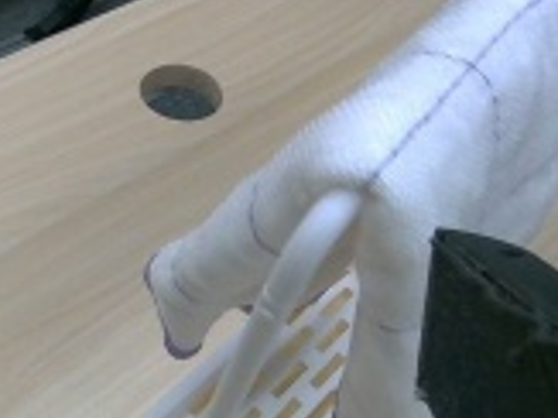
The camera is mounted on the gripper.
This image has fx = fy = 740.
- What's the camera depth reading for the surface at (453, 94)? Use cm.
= 15.3
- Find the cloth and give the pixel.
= (429, 159)
